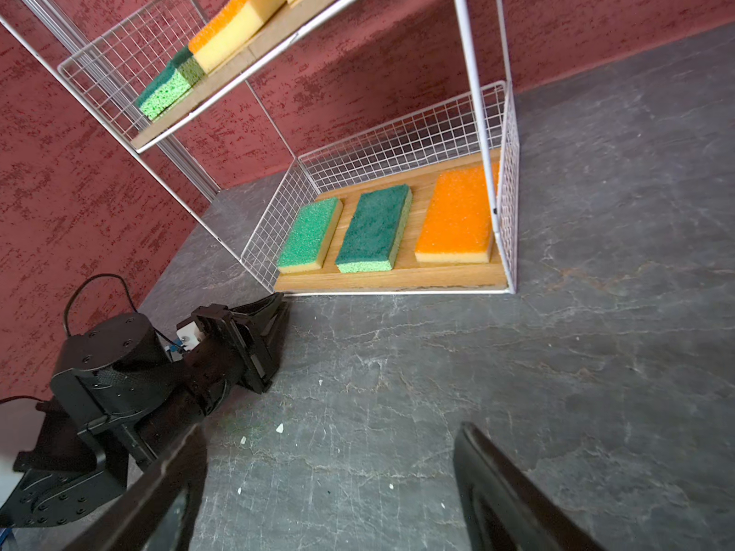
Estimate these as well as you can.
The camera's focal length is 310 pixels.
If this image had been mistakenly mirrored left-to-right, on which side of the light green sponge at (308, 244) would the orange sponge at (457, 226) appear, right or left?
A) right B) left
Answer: B)
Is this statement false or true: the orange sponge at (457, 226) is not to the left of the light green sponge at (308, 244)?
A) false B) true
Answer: B)
